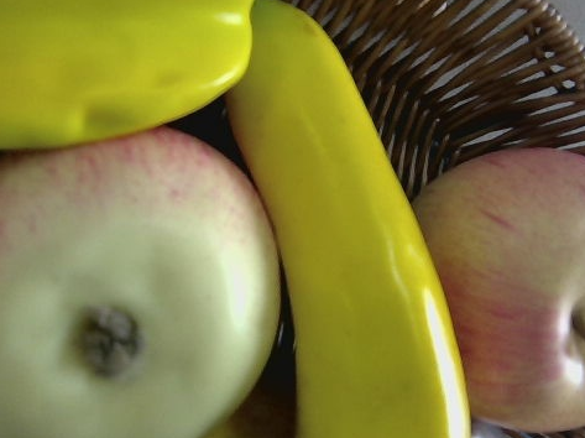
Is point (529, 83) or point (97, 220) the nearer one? point (97, 220)
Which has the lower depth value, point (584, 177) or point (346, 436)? point (346, 436)
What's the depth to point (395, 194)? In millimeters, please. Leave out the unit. 123
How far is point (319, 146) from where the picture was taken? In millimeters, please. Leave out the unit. 120
